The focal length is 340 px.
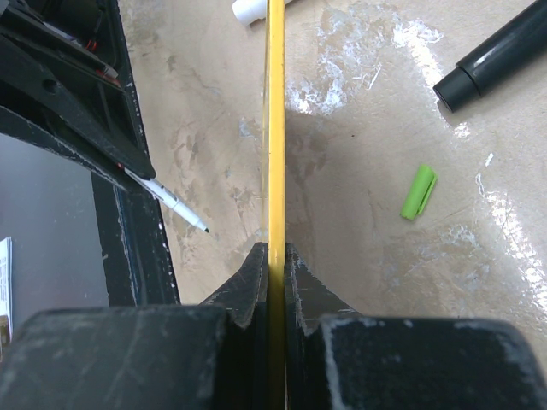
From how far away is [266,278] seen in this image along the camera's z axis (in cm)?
10.2

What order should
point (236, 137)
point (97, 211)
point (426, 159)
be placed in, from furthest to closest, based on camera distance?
point (97, 211), point (236, 137), point (426, 159)

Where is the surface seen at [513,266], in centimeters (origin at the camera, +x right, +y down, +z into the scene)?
(15.7, 3.8, 22.4)

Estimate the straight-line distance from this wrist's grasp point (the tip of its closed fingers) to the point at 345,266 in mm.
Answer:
147

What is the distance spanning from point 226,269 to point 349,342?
12.72 inches

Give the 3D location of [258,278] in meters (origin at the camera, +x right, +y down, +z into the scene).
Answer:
(-0.006, 0.020, 0.099)

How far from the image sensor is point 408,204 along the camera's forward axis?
255 millimetres

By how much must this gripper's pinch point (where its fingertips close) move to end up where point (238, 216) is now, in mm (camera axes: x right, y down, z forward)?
(-41, -12, 194)

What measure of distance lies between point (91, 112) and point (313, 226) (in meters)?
0.192

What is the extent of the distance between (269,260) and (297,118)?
0.234 metres

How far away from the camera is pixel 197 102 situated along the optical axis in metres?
0.392

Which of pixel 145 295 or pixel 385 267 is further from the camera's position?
pixel 145 295

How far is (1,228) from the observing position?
592 mm

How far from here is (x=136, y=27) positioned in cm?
47.2

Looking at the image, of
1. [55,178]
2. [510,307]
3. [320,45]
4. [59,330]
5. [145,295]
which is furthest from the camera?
[55,178]

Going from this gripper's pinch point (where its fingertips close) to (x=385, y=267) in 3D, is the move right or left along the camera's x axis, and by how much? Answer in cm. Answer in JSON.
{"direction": "right", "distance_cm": 8.4}

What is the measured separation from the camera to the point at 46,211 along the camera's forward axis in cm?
52.3

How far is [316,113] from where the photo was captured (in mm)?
312

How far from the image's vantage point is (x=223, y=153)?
36.4 cm

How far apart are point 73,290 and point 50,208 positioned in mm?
144

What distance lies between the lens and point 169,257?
38.5cm

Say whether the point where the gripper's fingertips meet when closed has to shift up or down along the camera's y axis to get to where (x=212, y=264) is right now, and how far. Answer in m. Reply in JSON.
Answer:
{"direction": "down", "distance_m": 0.039}

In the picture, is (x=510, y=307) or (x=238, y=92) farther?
(x=238, y=92)

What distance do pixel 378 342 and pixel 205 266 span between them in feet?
1.125

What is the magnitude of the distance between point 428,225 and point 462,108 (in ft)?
0.300

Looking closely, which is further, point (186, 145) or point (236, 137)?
point (186, 145)

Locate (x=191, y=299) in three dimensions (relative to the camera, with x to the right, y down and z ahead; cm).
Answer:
(-9.7, 9.7, 36.4)
